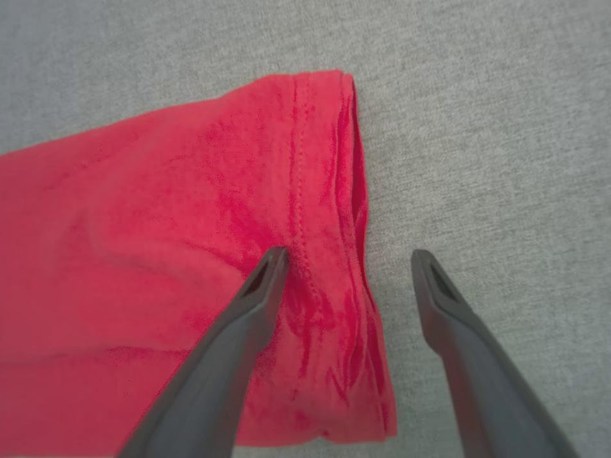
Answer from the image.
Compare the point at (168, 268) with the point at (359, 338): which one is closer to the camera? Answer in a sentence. It looks like the point at (359, 338) is nearer.
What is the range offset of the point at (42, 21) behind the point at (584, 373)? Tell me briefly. by 76 mm
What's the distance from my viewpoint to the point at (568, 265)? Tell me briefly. 98 mm.
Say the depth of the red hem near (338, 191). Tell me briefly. Looks like 104 mm.
